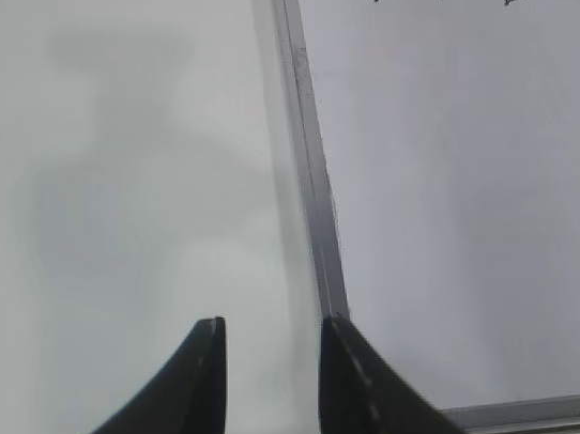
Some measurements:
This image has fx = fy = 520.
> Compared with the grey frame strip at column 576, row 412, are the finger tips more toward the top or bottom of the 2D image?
The finger tips are closer to the top edge than the grey frame strip at column 576, row 412.
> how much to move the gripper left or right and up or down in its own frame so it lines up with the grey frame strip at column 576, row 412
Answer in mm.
The in-plane displacement from the gripper axis to the grey frame strip at column 576, row 412 amounts to 197mm right and 166mm down.
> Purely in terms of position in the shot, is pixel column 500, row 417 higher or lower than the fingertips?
In the shot, pixel column 500, row 417 appears lower than the fingertips.
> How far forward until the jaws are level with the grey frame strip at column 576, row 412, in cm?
The remaining forward travel before the fingers are even with the grey frame strip at column 576, row 412 is 17.3cm.
